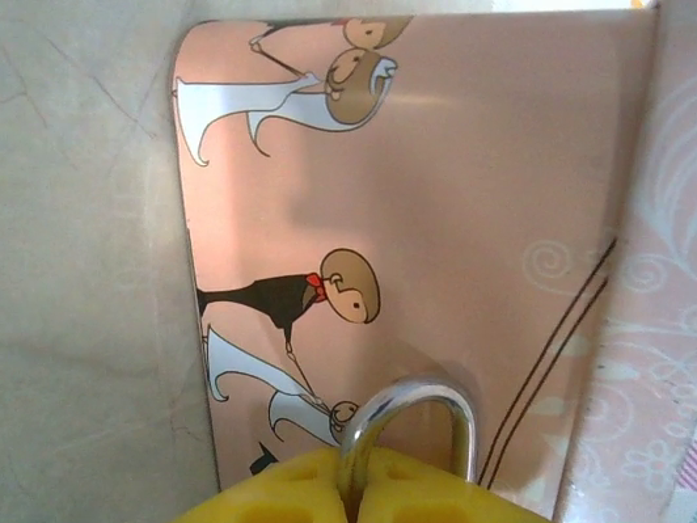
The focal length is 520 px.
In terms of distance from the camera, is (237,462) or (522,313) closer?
(522,313)

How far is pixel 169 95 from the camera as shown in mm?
87

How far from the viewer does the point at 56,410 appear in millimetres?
75

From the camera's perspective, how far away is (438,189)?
2.82 inches

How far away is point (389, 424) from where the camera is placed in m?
0.085

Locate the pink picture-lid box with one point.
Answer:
(457, 203)

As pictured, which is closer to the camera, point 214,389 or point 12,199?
point 12,199

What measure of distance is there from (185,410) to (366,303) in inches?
1.88

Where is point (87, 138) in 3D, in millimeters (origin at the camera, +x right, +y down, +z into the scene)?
(-37, -18, 74)

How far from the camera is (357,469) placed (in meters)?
0.076

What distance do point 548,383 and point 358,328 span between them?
3.0 cm

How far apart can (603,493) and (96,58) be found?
9.7 centimetres

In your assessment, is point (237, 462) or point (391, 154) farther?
point (237, 462)

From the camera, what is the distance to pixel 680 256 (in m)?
0.062

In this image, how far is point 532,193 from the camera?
0.067 metres

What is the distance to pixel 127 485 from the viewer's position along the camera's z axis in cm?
9.1

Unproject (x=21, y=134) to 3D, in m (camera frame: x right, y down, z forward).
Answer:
(-0.041, -0.016, 0.065)
